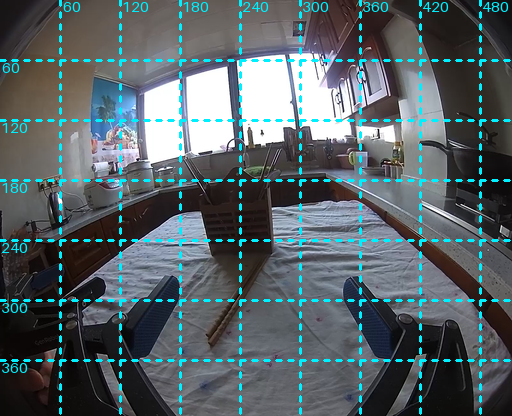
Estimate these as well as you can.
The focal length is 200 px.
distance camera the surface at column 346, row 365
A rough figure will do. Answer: ~146 millimetres
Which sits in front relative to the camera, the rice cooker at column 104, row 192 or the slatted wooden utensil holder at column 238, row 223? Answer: the slatted wooden utensil holder
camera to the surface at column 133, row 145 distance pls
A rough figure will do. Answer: ~2012 millimetres
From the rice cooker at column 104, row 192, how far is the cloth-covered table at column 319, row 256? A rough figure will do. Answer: ~1394 millimetres
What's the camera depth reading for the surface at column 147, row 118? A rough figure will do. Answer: ~2077 millimetres
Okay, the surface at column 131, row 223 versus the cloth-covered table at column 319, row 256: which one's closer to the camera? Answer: the cloth-covered table at column 319, row 256
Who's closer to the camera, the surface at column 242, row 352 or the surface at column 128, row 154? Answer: the surface at column 242, row 352
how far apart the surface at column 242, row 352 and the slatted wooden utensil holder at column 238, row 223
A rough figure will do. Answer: ~262 millimetres
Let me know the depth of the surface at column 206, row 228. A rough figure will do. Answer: ~419 millimetres
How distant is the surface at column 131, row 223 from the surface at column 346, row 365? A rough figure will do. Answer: ~1496 millimetres
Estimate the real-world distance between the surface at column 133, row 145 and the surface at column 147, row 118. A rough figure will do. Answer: ~432 millimetres
